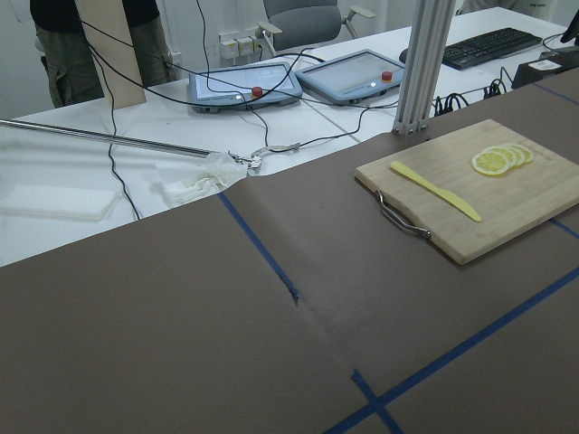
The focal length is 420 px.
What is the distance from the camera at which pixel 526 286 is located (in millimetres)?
533

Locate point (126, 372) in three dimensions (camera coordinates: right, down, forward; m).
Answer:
(-0.175, 0.163, 0.449)

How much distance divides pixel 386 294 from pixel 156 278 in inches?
11.59

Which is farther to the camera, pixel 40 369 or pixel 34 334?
pixel 34 334

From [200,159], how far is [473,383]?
27.08 inches

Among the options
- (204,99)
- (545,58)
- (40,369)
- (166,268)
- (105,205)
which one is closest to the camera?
(40,369)

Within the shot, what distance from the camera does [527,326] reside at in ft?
1.60

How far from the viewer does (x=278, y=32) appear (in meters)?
1.96

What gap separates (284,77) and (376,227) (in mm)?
717

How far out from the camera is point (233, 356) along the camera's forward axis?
1.516ft

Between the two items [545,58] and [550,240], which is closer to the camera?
[550,240]

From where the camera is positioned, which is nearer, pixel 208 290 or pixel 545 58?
pixel 208 290

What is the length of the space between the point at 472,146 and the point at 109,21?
86.0 cm

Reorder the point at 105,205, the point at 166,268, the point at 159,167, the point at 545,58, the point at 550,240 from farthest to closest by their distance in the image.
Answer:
the point at 545,58 → the point at 159,167 → the point at 105,205 → the point at 550,240 → the point at 166,268

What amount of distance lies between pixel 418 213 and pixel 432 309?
0.16 metres

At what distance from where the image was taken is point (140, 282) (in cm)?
54.1

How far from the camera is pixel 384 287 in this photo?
532mm

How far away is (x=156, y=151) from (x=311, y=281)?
0.58 m

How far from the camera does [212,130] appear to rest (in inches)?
40.56

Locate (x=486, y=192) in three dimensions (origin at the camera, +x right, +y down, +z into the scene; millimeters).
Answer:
(303, -42, 650)

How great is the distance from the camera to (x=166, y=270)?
555 millimetres

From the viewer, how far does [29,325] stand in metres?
0.49

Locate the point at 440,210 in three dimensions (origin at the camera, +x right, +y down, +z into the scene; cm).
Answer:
(22.0, -1.4, 61.7)
